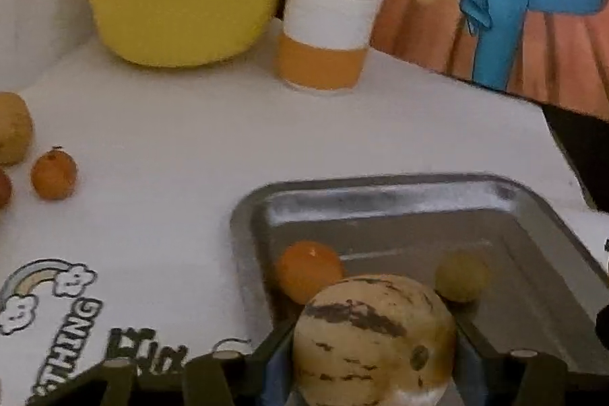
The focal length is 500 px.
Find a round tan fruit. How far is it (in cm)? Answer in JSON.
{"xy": [375, 341], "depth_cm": 12.2}
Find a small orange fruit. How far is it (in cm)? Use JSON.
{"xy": [53, 174], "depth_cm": 23.9}
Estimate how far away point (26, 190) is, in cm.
24.7
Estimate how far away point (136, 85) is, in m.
0.37
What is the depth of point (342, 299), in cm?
13.0
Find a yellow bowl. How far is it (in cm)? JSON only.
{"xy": [192, 23], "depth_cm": 35.0}
